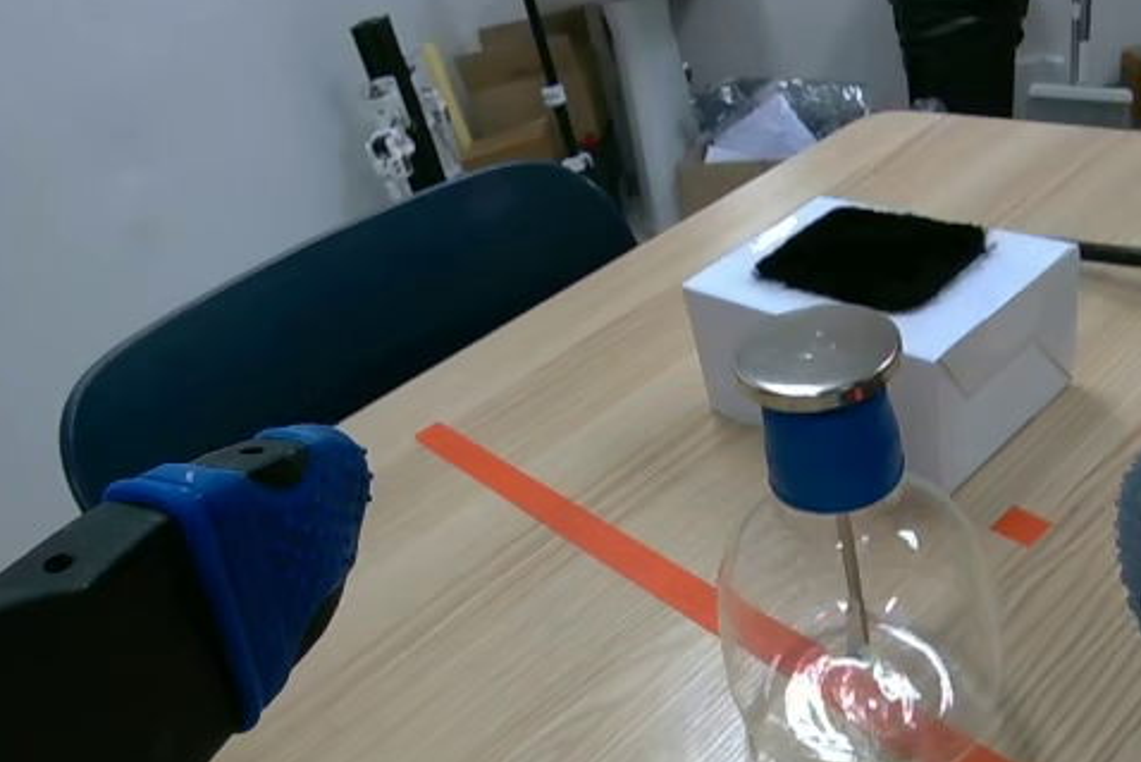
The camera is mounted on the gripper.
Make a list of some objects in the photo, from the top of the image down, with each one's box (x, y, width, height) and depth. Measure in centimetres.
cardboard box: [480, 7, 117, 46], 241.7 cm
black rod: [351, 14, 95, 177], 175.7 cm
cardboard box: [461, 115, 102, 57], 229.8 cm
cardboard box: [678, 146, 100, 71], 229.6 cm
dark blue chair: [60, 165, 575, 344], 65.1 cm
white box: [685, 198, 394, 294], 40.8 cm

